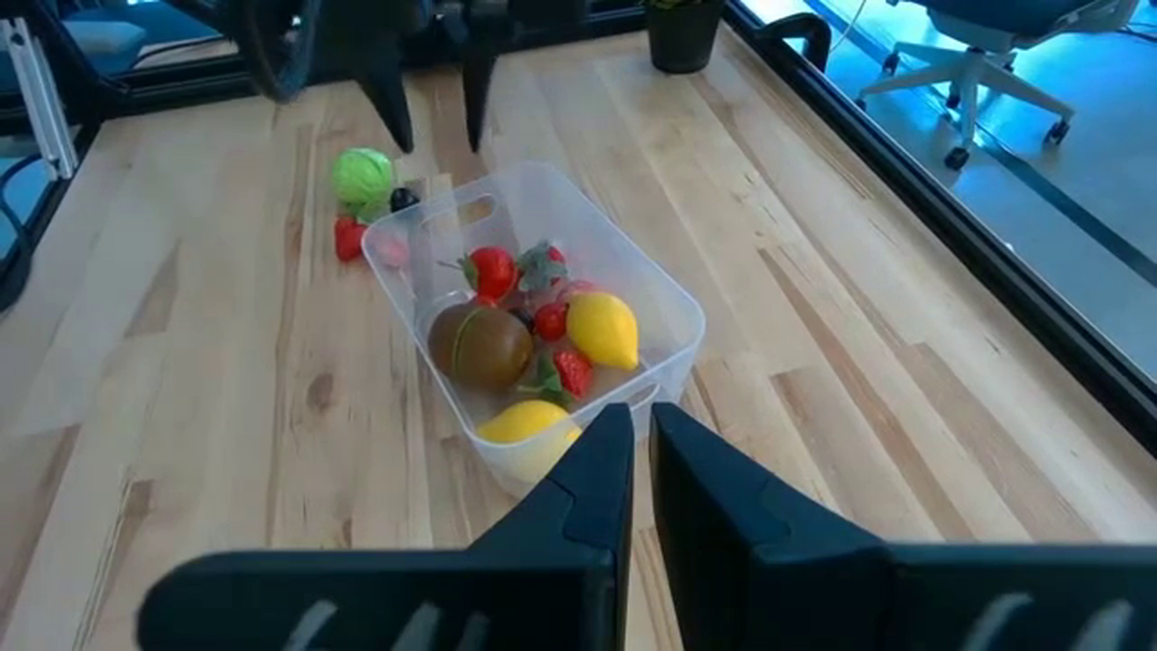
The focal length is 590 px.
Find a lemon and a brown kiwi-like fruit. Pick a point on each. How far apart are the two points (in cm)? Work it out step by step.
Lemon: pixel (601, 317), depth ≈ 33.1 cm
Brown kiwi-like fruit: pixel (479, 342), depth ≈ 35.4 cm
Gap in the image plane ≈ 7.4 cm
Depth gap = 35.4 − 33.1 = 2.3 cm
Total distance = √(gap in the image plane² + depth gap²) = √(7.4² + 2.3²) = 7.7 cm
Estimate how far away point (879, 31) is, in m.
2.37
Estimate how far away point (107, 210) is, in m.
0.53
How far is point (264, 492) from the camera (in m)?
0.35
